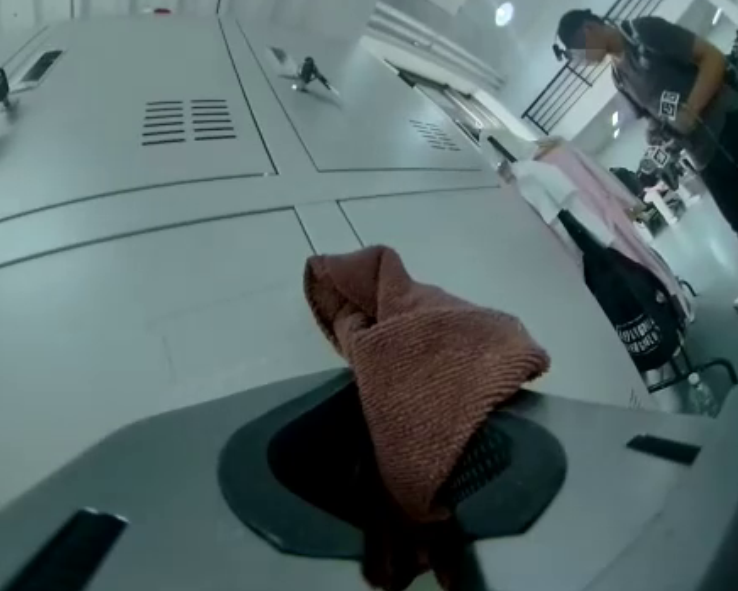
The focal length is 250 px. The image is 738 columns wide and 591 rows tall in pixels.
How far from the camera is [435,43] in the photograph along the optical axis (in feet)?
8.56

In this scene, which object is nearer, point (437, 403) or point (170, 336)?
point (437, 403)

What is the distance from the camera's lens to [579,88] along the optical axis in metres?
2.82

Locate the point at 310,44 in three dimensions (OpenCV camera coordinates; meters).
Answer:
(-0.108, -0.427, 0.308)

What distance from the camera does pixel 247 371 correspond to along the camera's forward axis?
104 mm

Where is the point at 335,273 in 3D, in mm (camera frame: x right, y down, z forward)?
(-14, -9, 108)

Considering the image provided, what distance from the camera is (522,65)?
315.9 cm

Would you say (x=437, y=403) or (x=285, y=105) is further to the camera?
(x=285, y=105)

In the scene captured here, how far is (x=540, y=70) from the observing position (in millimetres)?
3011

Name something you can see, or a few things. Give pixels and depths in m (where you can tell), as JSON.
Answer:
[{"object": "person", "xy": [698, 105]}, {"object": "cloth", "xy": [418, 366], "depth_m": 0.079}]

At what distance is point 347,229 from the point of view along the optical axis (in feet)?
0.52

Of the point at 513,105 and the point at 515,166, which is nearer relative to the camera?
the point at 515,166

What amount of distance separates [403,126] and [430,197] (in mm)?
134

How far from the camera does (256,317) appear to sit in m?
0.11

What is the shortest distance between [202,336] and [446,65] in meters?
4.94

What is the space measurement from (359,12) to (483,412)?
161.6cm

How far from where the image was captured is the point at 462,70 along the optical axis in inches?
126.92

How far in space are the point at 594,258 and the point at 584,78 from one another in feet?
16.81
